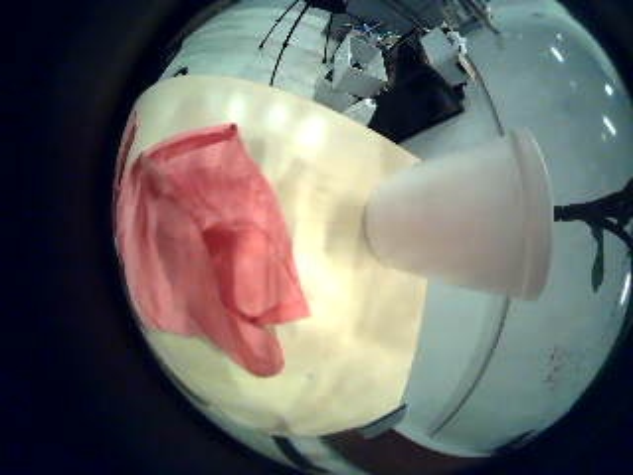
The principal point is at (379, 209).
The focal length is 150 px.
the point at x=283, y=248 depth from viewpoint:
13.5 cm.
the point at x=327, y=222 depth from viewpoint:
18.6 cm.
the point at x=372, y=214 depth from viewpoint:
20.0 cm.
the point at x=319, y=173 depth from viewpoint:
18.4 cm.
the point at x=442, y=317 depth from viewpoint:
64.1 cm.
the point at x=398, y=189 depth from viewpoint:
17.4 cm.
